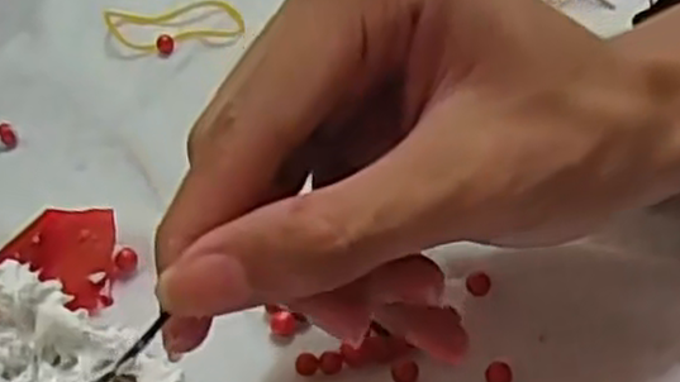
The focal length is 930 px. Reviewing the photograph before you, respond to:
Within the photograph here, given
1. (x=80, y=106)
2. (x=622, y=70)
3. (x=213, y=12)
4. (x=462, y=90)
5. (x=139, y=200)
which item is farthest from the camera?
(x=213, y=12)

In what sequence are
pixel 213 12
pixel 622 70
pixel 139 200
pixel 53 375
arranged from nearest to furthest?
1. pixel 622 70
2. pixel 53 375
3. pixel 139 200
4. pixel 213 12

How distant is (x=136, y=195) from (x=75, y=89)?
2.59 inches

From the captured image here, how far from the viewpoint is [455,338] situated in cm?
20.3

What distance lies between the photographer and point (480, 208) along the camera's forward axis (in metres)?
0.178

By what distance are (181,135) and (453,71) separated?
0.554 ft

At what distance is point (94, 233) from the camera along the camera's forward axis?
0.290 m

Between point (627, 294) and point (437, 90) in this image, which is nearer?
point (437, 90)

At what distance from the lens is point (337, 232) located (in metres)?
0.169

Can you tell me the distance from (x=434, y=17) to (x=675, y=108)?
0.231ft

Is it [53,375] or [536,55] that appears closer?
[536,55]

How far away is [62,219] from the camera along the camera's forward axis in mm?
292

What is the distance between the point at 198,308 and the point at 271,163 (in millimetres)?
31

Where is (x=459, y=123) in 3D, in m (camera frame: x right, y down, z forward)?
(0.023, -0.013, 0.182)

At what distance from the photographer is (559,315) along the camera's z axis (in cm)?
26.4

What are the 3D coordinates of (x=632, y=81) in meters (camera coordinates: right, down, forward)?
(0.064, -0.024, 0.211)

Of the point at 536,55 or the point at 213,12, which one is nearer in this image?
the point at 536,55

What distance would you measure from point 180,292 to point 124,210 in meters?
0.130

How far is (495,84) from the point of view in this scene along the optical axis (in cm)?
18.6

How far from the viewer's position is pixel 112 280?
28.0 centimetres

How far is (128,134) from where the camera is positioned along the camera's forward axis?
331mm

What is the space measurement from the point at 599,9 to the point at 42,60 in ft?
0.729

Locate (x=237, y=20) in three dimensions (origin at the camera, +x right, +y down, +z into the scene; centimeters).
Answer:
(-4.2, -6.8, 38.0)
